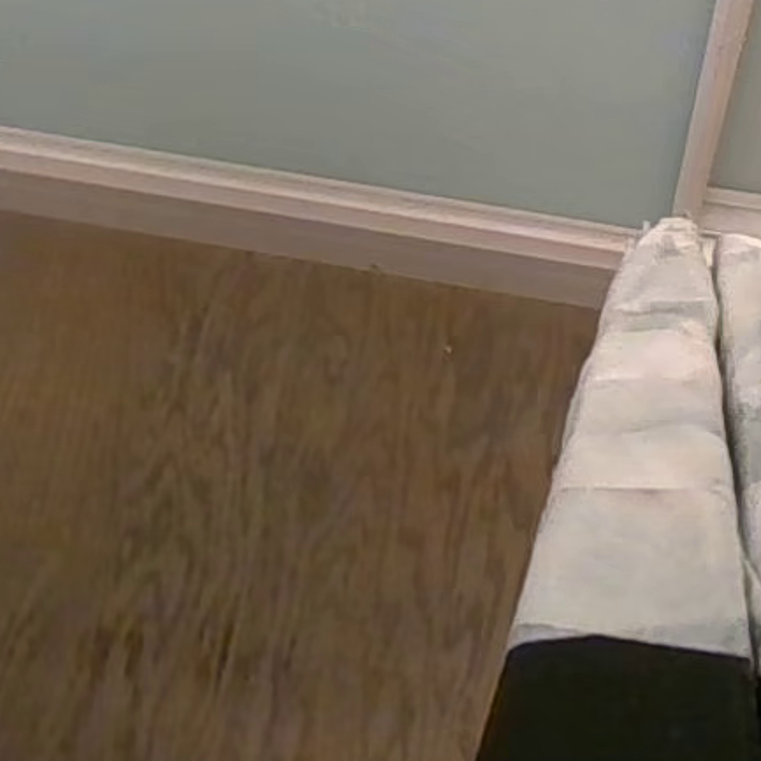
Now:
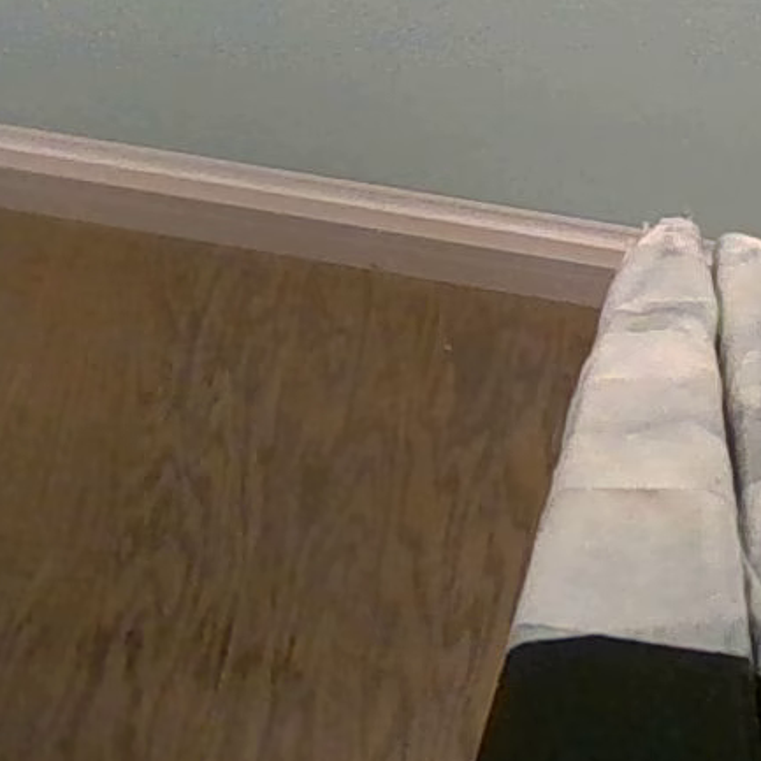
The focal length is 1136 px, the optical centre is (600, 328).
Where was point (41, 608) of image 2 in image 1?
[41, 610]
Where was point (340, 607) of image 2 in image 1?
[340, 608]
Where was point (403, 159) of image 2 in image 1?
[402, 160]
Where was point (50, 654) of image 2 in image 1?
[50, 656]
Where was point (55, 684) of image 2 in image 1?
[55, 686]
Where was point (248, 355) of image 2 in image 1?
[248, 357]
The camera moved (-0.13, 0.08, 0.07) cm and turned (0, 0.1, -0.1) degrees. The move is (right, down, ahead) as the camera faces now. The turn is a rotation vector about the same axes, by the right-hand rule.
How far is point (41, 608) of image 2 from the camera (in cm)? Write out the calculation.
In image 1: (41, 610)
Lens distortion: small
Corrected for the turn = (41, 610) rotated by (0, -0.1, 0.1) degrees = (38, 609)
Parallax in x = 38 - 41 = -3 px, too small to triangulate
Depth ≈ 67.2 cm
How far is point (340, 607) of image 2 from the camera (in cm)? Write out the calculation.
In image 1: (340, 608)
Lens distortion: small
Corrected for the turn = (340, 608) rotated by (0, -0.1, 0.1) degrees = (337, 608)
Parallax in x = 337 - 340 = -3 px, too small to triangulate
Depth ≈ 68.1 cm
